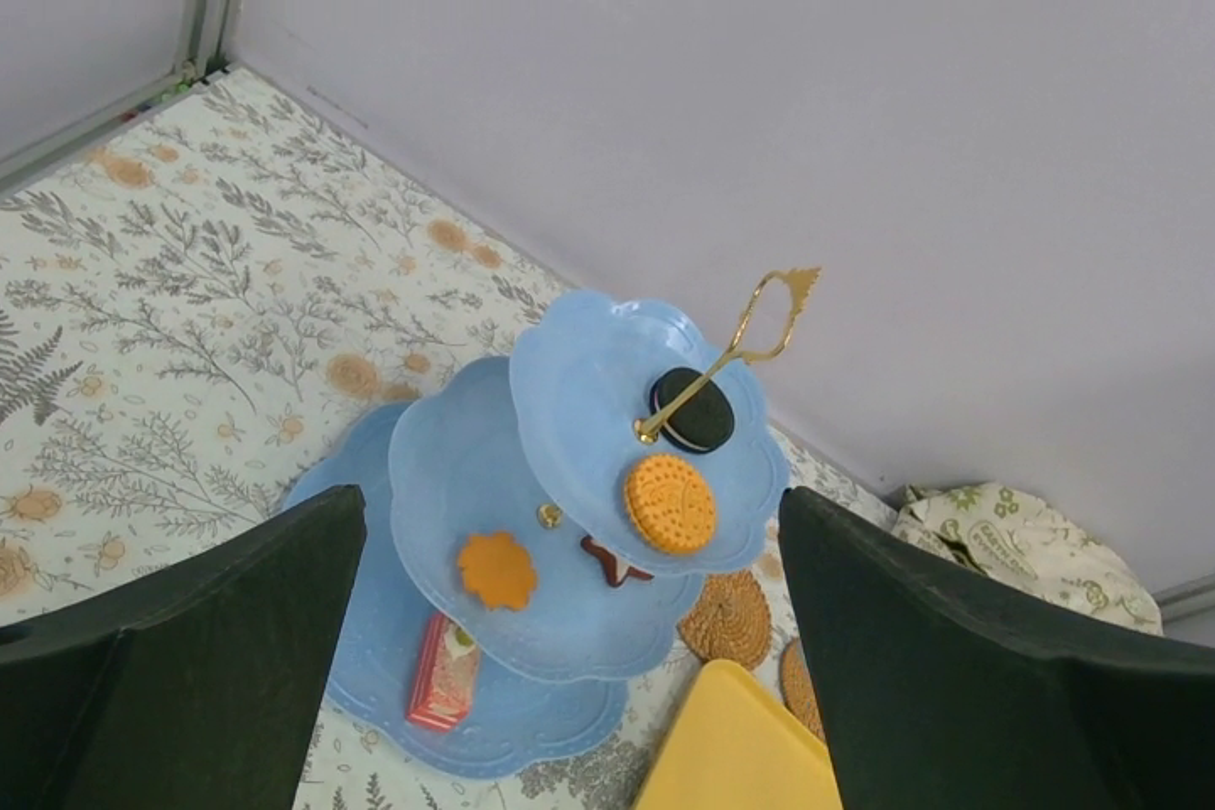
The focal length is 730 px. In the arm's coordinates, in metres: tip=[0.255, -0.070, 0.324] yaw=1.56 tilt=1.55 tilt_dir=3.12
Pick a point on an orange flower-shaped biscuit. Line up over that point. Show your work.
Orange flower-shaped biscuit: at (493, 561)
Spot straight below the gripper: (263, 788)
Error right in the picture ~ 0.068 m
Error up in the picture ~ 0.095 m
Picture right, in the arm's axes = (cos(yaw), sin(yaw)) = (cos(1.56), sin(1.56)) = (0.011, 1.000)
Picture up, in the arm's axes = (-sin(yaw), cos(yaw)) = (-1.000, 0.011)
Move = error right * picture right + error up * picture up = 0.068 * (0.011, 1.000) + 0.095 * (-1.000, 0.011) = (-0.094, 0.069) m
Goal = tip + move = (0.255, -0.070) + (-0.094, 0.069) = (0.161, -0.001) m
Length of the move = sqrt((-0.094)**2 + 0.069**2) = 0.117 m
Already lined up (within 0.02 m)? 0.117 >= 0.02, so no
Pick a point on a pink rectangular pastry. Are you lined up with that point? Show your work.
Pink rectangular pastry: at (448, 665)
Spot straight below the gripper: (263, 788)
Error right in the picture ~ 0.076 m
Error up in the picture ~ 0.065 m
Picture right, in the arm's axes = (cos(yaw), sin(yaw)) = (cos(1.56), sin(1.56)) = (0.011, 1.000)
Picture up, in the arm's axes = (-sin(yaw), cos(yaw)) = (-1.000, 0.011)
Move = error right * picture right + error up * picture up = 0.076 * (0.011, 1.000) + 0.065 * (-1.000, 0.011) = (-0.064, 0.077) m
Goal = tip + move = (0.255, -0.070) + (-0.064, 0.077) = (0.191, 0.007) m
Length of the move = sqrt((-0.064)**2 + 0.077**2) = 0.100 m
Lined up (within 0.02 m)? 0.100 >= 0.02, so no
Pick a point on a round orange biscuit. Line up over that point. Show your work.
Round orange biscuit: at (667, 490)
Spot straight below the gripper: (263, 788)
Error right in the picture ~ 0.112 m
Error up in the picture ~ 0.100 m
Picture right, in the arm's axes = (cos(yaw), sin(yaw)) = (cos(1.56), sin(1.56)) = (0.011, 1.000)
Picture up, in the arm's axes = (-sin(yaw), cos(yaw)) = (-1.000, 0.011)
Move = error right * picture right + error up * picture up = 0.112 * (0.011, 1.000) + 0.100 * (-1.000, 0.011) = (-0.099, 0.113) m
Goal = tip + move = (0.255, -0.070) + (-0.099, 0.113) = (0.156, 0.043) m
Length of the move = sqrt((-0.099)**2 + 0.113**2) = 0.150 m
Already lined up (within 0.02 m)? 0.150 >= 0.02, so no
